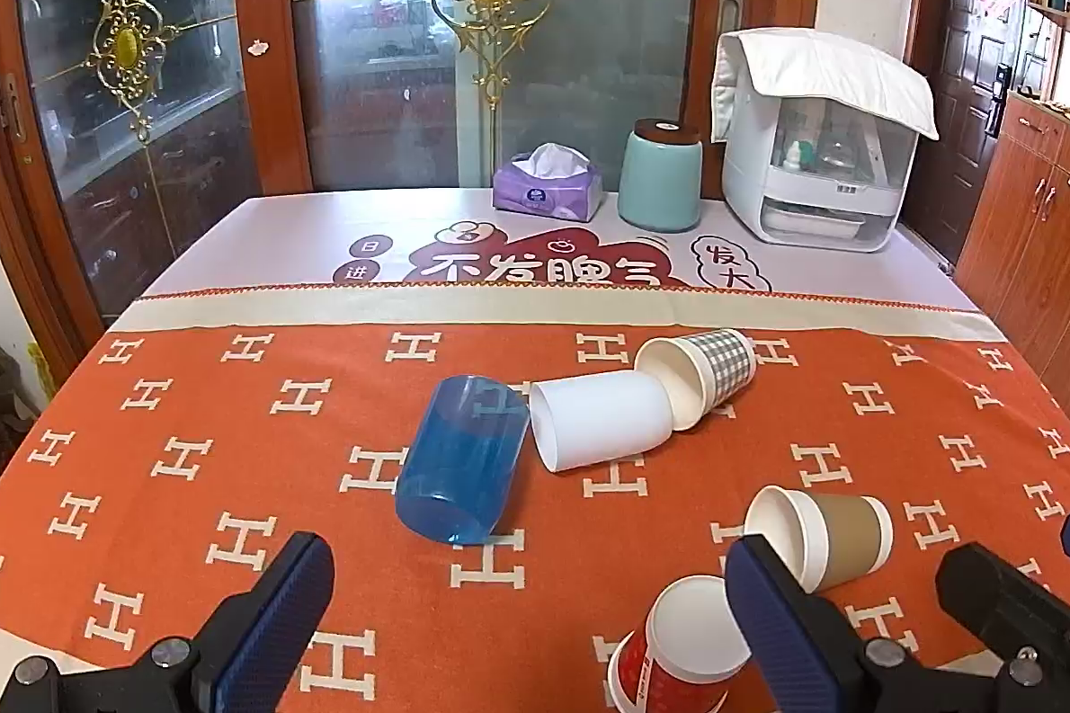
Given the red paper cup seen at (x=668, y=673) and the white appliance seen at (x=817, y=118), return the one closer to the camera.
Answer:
The closer one is the red paper cup.
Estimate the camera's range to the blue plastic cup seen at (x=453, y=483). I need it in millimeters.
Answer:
Depth: 334 millimeters.
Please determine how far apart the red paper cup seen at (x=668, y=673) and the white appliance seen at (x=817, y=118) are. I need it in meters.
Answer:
Estimated: 0.706 meters.
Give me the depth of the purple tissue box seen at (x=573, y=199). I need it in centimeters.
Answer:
Looks like 72.3 centimeters.
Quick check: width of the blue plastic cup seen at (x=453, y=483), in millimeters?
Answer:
68 millimeters, roughly.
